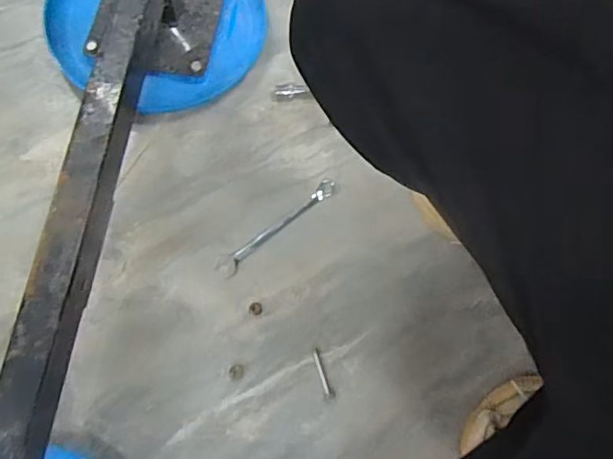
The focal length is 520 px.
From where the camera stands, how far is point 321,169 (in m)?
0.679

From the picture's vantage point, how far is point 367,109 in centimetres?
37.5

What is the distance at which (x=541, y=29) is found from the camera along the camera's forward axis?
0.317 meters

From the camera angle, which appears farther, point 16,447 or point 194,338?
point 194,338

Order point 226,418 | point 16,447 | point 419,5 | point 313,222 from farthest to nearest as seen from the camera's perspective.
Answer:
point 313,222 → point 226,418 → point 16,447 → point 419,5

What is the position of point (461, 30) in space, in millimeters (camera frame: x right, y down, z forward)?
(95, -122, 325)

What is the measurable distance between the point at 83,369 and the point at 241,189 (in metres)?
0.283

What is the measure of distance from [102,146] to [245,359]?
0.934ft

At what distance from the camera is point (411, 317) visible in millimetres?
641

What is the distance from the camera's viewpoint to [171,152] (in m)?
0.663

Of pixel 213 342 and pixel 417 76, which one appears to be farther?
pixel 213 342

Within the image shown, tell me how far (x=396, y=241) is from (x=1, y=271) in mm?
481

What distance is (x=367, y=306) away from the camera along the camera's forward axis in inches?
25.13

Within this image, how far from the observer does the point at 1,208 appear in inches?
24.51

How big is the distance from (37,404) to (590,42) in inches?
19.94

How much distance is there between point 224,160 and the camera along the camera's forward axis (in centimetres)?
67.1

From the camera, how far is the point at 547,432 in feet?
1.258

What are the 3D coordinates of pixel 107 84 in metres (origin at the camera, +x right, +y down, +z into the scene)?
(-0.208, -0.152, 0.529)

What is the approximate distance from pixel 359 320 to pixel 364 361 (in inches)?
1.92

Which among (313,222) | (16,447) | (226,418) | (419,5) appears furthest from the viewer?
(313,222)

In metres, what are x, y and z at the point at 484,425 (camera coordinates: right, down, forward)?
(0.190, 0.212, 0.571)

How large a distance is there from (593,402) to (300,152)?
436mm
